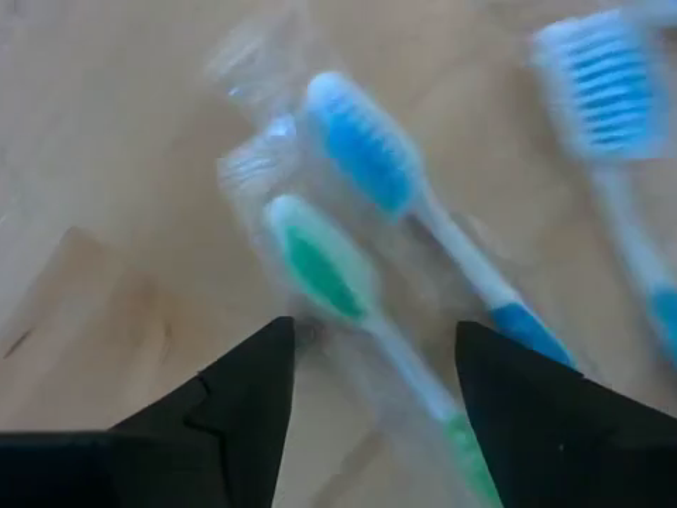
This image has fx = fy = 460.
Find the distance between pixel (x=542, y=223) and the camera. -> Approx. 11.1cm
Find the distance between pixel (x=497, y=421) and the camera. -> Approx. 8.4cm
Find the distance between pixel (x=299, y=51) and the camera. -> Approx. 10.1cm
Find the distance between pixel (x=618, y=89) and the camera. -> Approx. 10.2cm
Find the distance between pixel (x=177, y=165) and the camera. -> Approx. 10.3cm
Find the distance between pixel (x=342, y=256) and the camera. -> Approx. 10.6cm
Using depth, how far is pixel (x=542, y=223) from pixel (x=233, y=52)? -> Approx. 8.2cm
What's the z-distance of pixel (x=233, y=52) from the camera? -> Approx. 10.0cm
